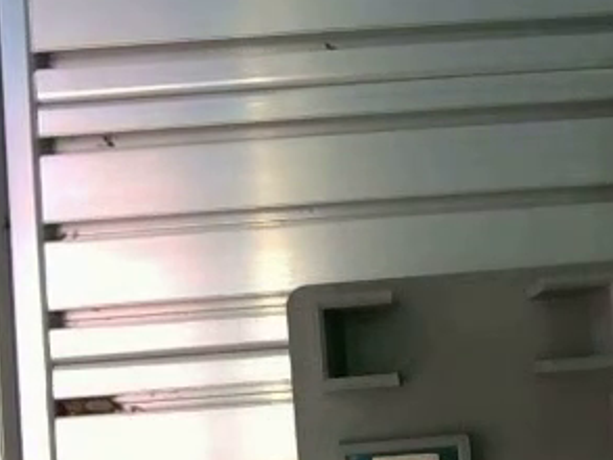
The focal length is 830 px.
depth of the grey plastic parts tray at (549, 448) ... 34 cm
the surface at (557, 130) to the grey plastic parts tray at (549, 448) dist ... 14 cm
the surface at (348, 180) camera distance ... 38 cm
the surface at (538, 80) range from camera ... 38 cm
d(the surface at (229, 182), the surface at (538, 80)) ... 15 cm
